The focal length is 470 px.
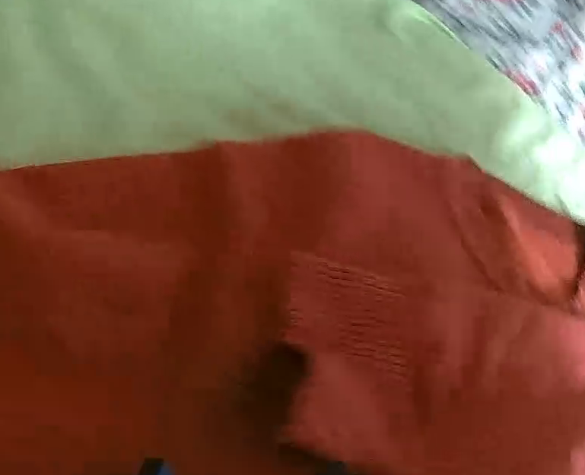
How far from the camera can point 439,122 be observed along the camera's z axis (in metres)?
0.30

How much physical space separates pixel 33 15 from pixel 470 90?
11.58 inches

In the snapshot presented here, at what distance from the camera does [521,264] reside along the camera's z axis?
255 millimetres

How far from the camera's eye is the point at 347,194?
206 millimetres

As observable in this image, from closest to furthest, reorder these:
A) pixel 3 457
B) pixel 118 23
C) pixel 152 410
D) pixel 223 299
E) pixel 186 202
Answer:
pixel 3 457 < pixel 152 410 < pixel 223 299 < pixel 186 202 < pixel 118 23

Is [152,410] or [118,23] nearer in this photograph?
[152,410]

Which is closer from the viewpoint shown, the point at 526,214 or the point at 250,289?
the point at 250,289

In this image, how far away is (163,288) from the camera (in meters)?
0.15

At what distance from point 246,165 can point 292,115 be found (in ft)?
0.23

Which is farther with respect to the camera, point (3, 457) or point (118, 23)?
point (118, 23)

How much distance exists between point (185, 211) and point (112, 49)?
119mm

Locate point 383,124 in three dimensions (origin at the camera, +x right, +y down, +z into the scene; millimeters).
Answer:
(55, -70, 277)

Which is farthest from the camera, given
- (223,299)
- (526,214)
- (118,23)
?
(526,214)

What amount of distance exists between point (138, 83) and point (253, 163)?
0.08 metres

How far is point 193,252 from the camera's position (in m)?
0.16

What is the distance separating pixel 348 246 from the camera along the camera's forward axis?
189 millimetres

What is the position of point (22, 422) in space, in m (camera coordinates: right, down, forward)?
(-0.079, 0.051, 0.112)

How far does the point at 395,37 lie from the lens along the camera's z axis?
323 millimetres

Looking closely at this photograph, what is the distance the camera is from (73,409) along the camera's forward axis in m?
0.12

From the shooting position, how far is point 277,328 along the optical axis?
154 millimetres

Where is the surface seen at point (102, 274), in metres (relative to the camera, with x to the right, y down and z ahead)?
(-0.061, 0.010, 0.143)

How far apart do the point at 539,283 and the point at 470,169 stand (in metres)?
0.08

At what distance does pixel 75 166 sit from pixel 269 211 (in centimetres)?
8.0
